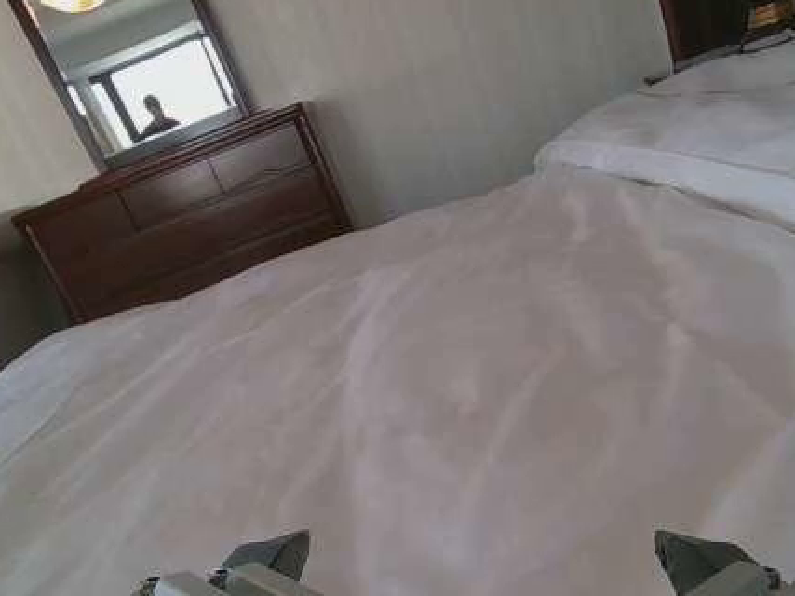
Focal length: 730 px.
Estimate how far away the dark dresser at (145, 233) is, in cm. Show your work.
True size ≈ 112.5 cm
Endpoints: (49, 271), (324, 163)
Apparent size = √((324 − 49)² + (271 − 163)²) = 295 px
Depth = focal length × true size / apparent size = 730 × 112.5 / 295 = 278.4 cm
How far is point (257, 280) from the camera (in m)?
1.188
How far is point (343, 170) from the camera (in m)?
3.200
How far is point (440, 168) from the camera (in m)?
3.240
